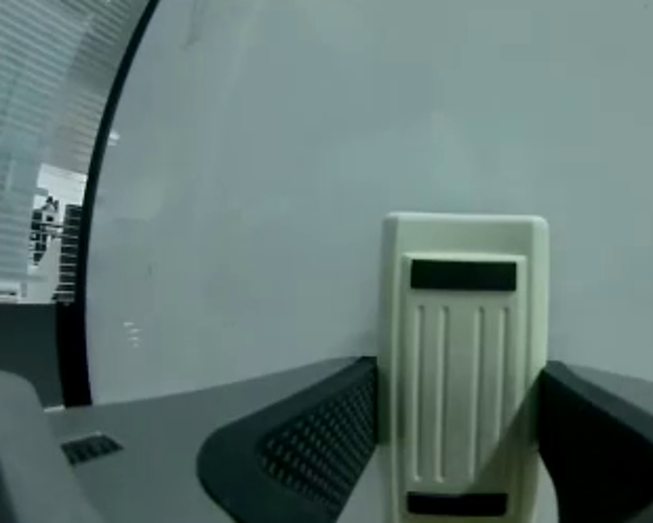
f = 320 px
1. What's the depth to the whiteboard at (635, 98)? A rough figure will do.
~3 inches
2. What's the range from the camera to the spot at pixel (538, 36)? A rough figure will do.
~4 inches
3. From this vantage point, how far off is the ribbed eraser at (462, 380)? A rough figure will do.
~3 inches
4. Would you say the spot at pixel (289, 327) sits under 10 inches away from the camera? Answer yes or no.
Yes
5. What's the length of the vector from the spot at pixel (538, 36) to the whiteboard at (635, 98)? A rough figure will do.
~2 inches
